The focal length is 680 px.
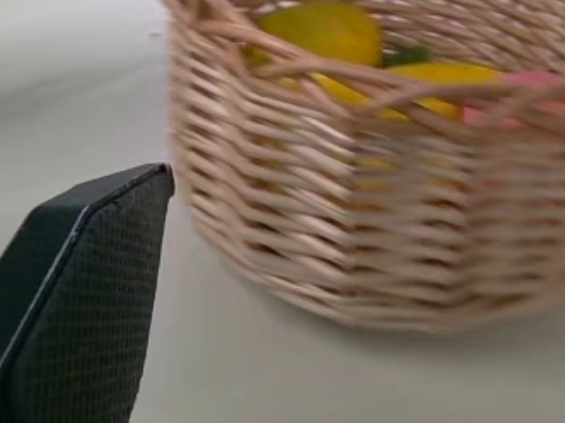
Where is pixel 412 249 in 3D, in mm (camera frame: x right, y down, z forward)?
(40, 12, 207)

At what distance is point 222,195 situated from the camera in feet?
0.772

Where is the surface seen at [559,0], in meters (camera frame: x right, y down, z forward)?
(0.127, -0.097, 0.293)

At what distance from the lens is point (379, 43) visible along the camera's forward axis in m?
0.314

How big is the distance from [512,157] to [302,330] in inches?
3.95

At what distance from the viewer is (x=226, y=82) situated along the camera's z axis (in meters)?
0.208

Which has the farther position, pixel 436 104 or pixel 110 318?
pixel 436 104

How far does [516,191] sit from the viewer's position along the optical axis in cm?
19.1

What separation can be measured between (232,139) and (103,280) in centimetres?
14.3

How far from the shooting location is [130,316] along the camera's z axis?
0.087 meters

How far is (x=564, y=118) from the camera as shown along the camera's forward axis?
17.7 cm

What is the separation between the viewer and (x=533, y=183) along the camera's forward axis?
19.0cm

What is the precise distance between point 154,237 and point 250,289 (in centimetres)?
16.3

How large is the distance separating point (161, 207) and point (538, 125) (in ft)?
0.389

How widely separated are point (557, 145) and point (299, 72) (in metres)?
0.075

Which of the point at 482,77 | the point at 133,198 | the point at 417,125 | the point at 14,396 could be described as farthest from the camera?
the point at 482,77

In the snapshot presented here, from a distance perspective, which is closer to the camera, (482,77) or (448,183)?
(448,183)

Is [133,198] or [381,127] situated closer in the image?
[133,198]

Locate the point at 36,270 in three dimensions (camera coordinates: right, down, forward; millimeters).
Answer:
(-24, 6, 69)

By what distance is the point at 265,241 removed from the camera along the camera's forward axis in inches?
9.04

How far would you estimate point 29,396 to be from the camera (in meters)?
0.063

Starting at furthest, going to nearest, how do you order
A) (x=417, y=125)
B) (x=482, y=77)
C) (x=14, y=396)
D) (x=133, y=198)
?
(x=482, y=77) → (x=417, y=125) → (x=133, y=198) → (x=14, y=396)
